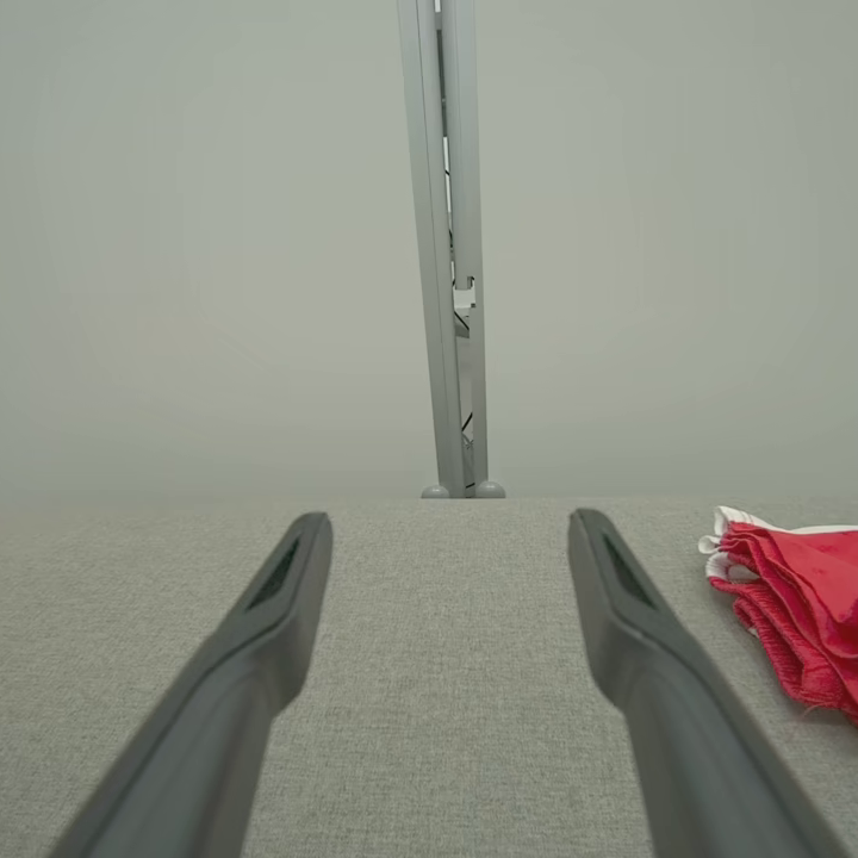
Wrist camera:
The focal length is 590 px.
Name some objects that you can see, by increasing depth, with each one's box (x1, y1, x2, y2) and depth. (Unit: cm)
1. gray metal post: [397, 0, 466, 498], 57.4 cm
2. gray metal post: [441, 0, 505, 498], 64.7 cm

